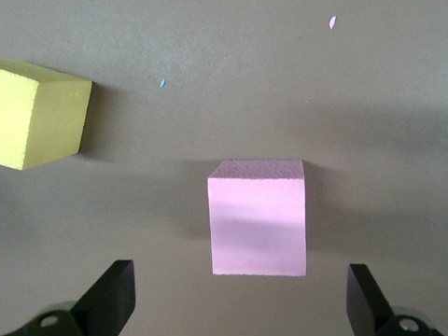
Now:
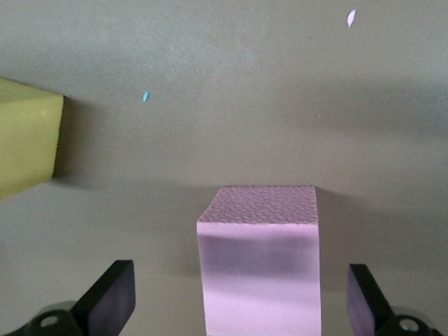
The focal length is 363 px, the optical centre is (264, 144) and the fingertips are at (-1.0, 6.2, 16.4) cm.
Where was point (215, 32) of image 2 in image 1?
[222, 31]
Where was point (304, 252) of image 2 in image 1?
[293, 202]
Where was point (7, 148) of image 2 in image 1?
[49, 120]
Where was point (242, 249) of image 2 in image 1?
[243, 200]
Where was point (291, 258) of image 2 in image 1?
[283, 207]
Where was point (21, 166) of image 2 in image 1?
[58, 137]
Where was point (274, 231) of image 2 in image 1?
[270, 184]
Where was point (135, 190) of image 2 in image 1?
[150, 163]
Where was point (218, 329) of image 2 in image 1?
[223, 268]
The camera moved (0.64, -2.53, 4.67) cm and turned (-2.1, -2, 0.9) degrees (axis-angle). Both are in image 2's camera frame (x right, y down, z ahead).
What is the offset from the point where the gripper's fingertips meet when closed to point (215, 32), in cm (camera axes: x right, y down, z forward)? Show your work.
In image 1: (222, 31)
Lens distortion: small
With the camera's turn undone = (222, 31) rotated by (2.1, 2, -0.9) degrees = (232, 17)
Parallax in x = 232 - 215 = 17 px
Pixels from centre = 232 - 264 = -32 px
Depth = (focal length · move right - pixels from centre · move ahead) / parallax = (363 · 0.64 - (-32) · 4.67) / 17 = (232.32 - (-149.44)) / 17 = 381.76 / 17 = 22.5 cm
Right of the camera = (x - centre x) · depth / focal length = (215 - 264) · 22.5 / 363 = -3.0 cm
Down from the camera = (y - centre y) · depth / focal length = (32 - 144) · 22.5 / 363 = -6.9 cm
Offset = (right, down, depth) - fingertips = (-3.0, -6.9, 22.5) - (-1.0, 6.2, 16.4) = (-2.0, -13.1, 6.1) cm
Between the fingers? no
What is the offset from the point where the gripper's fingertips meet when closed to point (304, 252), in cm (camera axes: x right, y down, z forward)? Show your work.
In image 1: (293, 202)
Lens distortion: small
With the camera's turn undone = (293, 202) rotated by (2.1, 2, -0.9) degrees = (306, 188)
Parallax in y = 188 - 252 = -64 px
Pixels from centre = 188 - 144 = 44 px
Depth = (focal length · move down - pixels from centre · move ahead) / parallax = (363 · (-2.53) - 44 · 4.67) / (-64) = (-918.39 - 205.48) / (-64) = -1123.87 / (-64) = 17.6 cm
Right of the camera = (x - centre x) · depth / focal length = (304 - 264) · 17.6 / 363 = 1.9 cm
Down from the camera = (y - centre y) · depth / focal length = (252 - 144) · 17.6 / 363 = 5.2 cm
Offset = (right, down, depth) - fingertips = (1.9, 5.2, 17.6) - (-1.0, 6.2, 16.4) = (2.9, -1.0, 1.2) cm
Between the fingers? maybe
